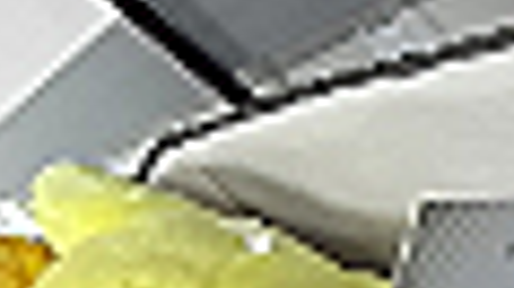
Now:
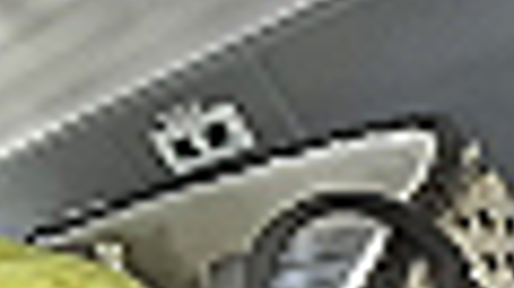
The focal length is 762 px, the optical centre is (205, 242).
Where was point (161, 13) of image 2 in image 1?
out of view
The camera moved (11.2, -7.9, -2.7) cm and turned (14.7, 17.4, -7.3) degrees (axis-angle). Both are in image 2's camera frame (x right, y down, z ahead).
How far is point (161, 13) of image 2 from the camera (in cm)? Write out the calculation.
Match in image 1: out of view, so can't triangulate
Depth: about 50.9 cm
